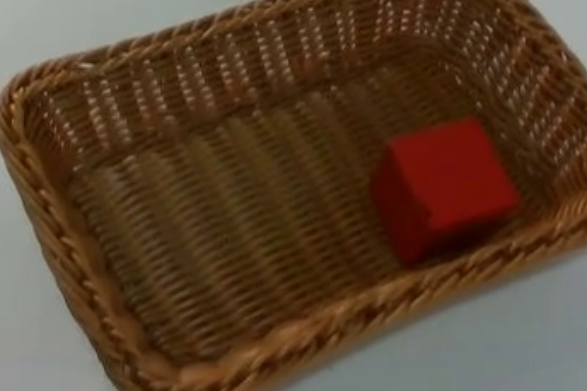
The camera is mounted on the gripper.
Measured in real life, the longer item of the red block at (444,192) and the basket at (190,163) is the basket.
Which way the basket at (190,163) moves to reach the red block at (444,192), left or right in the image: right.
